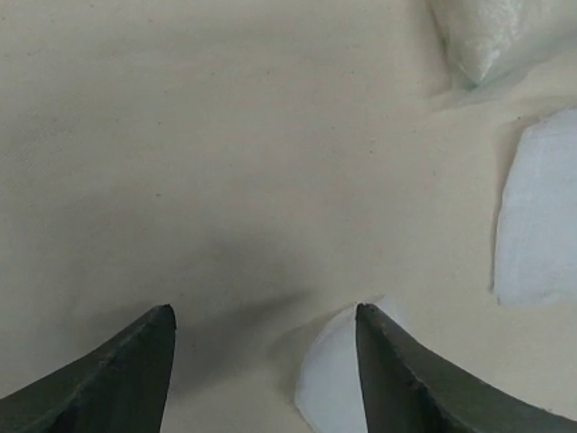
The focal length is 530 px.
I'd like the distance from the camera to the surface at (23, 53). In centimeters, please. Roughly 12.7 centimeters.
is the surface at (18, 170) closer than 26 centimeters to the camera Yes
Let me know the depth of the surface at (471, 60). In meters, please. About 0.161 meters from the camera.
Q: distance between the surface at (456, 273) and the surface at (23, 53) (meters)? Around 0.155 meters.
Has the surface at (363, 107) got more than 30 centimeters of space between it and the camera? No
